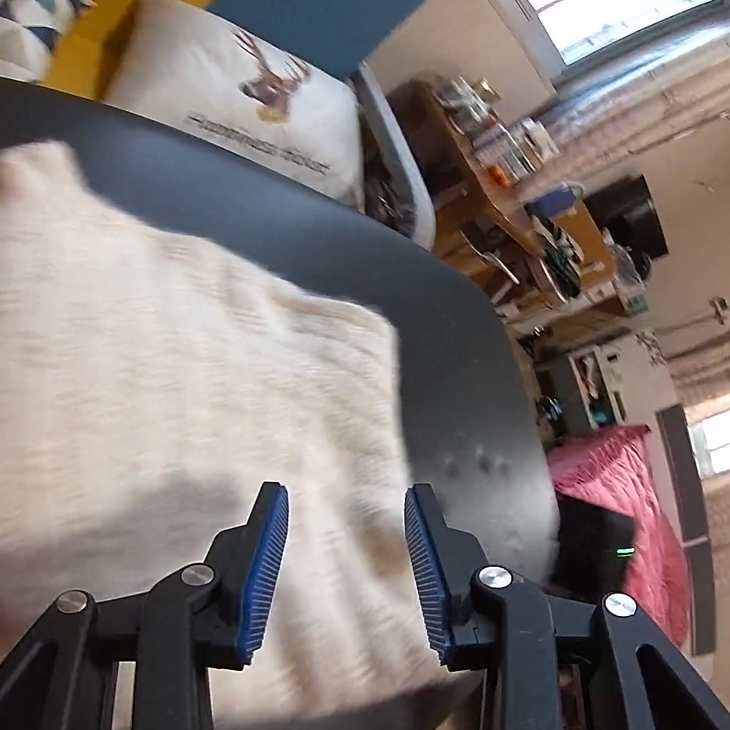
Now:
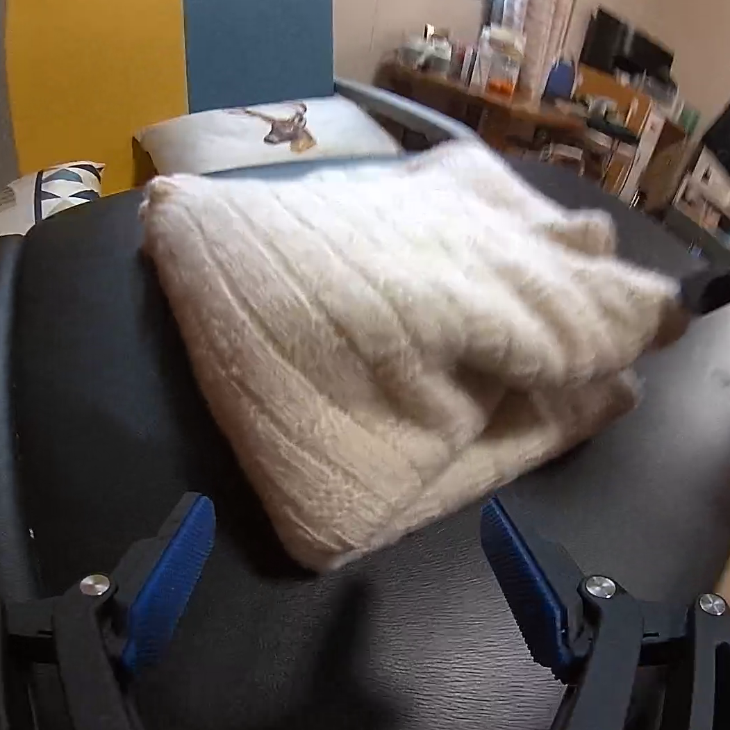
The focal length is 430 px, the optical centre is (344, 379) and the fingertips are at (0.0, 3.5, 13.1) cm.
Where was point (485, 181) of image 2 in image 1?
[346, 405]
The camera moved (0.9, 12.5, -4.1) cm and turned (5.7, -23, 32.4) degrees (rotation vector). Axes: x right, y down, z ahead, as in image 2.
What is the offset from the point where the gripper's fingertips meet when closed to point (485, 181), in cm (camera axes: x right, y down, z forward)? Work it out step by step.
In image 1: (346, 405)
Lens distortion: too large to triangulate
Depth by eye ≈ 23.9 cm
Right of the camera ≈ 8.9 cm
Down from the camera ≈ -12.4 cm
Offset = (right, down, depth) - fingertips = (8.9, -12.4, 23.9) - (0.0, 3.5, 13.1) = (8.9, -15.9, 10.8) cm
Would closing now pinch that exact spot? no
